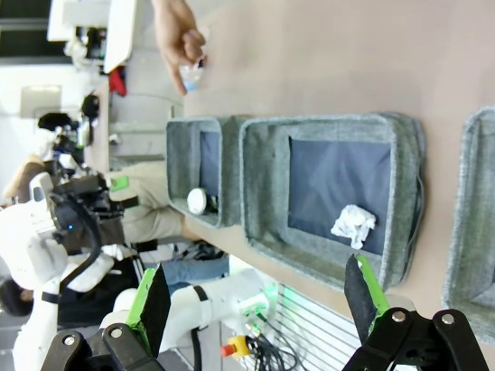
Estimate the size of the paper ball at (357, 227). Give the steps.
Actual size ≈ 4.8 cm
Endpoints: (338, 216), (368, 234)
Size in the image = √((368 - 338)² + (234 - 216)²) = 35 px
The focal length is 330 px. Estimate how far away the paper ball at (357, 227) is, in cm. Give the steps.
Depth = focal length × actual size / size in the image = 330 × 4.8 / 35 = 45.3 cm
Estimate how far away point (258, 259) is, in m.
0.683
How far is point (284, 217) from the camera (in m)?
0.590
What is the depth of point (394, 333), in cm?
8.8
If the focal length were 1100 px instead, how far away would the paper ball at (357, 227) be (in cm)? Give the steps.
Depth = focal length × actual size / size in the image = 1100 × 4.8 / 35 = 150.9 cm
